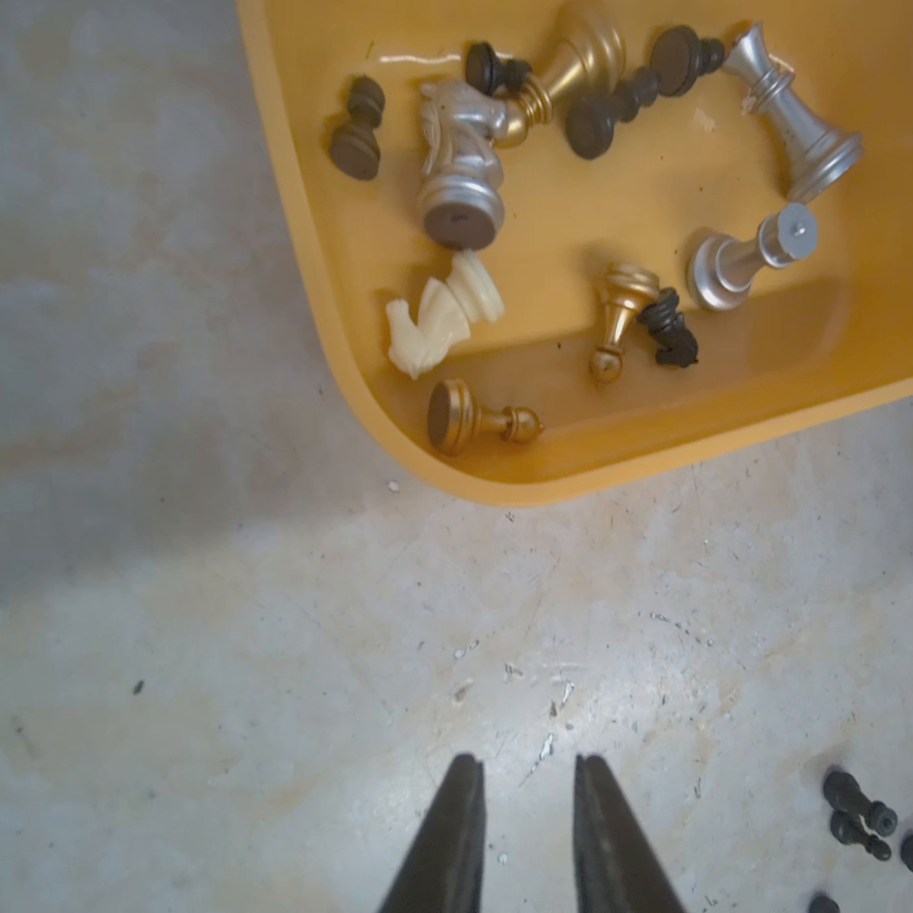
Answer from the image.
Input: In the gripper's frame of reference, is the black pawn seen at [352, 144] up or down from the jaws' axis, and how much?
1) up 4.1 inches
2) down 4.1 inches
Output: 1
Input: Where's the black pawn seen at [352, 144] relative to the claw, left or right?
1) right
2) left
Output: 2
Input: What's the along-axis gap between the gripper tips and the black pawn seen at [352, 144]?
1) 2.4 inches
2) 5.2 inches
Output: 2
